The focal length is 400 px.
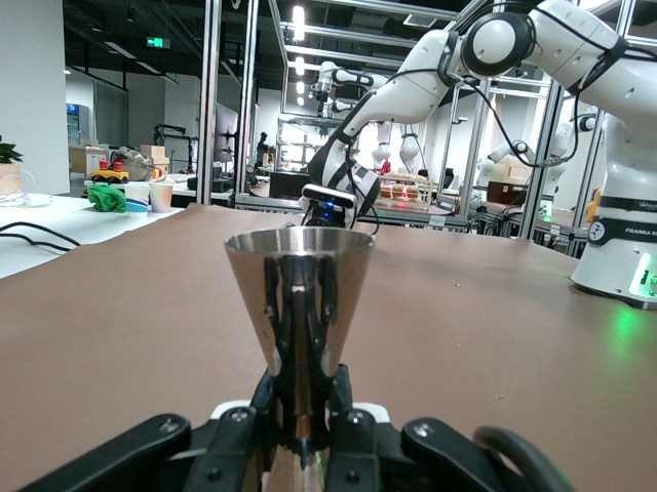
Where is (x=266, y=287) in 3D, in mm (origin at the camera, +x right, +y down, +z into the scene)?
(-18, 10, 108)

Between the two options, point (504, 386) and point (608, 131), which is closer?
point (504, 386)

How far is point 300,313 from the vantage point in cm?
10.9

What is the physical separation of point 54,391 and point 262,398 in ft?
0.846

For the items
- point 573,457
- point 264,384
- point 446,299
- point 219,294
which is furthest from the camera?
point 446,299

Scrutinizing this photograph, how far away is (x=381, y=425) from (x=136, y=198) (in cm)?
112.7

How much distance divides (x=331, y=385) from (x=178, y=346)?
0.305 m

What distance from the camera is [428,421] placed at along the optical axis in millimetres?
114

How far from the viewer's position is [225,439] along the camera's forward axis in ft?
0.342

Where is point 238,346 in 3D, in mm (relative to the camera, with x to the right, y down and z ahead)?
(-94, 98, 403)

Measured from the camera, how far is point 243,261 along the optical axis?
10.9 centimetres

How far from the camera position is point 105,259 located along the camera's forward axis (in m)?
0.647

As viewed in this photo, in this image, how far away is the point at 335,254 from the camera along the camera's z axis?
0.106 metres

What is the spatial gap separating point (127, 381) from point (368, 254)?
0.955 ft

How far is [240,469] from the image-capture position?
0.087 m

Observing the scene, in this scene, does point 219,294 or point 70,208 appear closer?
point 219,294

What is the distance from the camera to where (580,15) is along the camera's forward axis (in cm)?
68.3
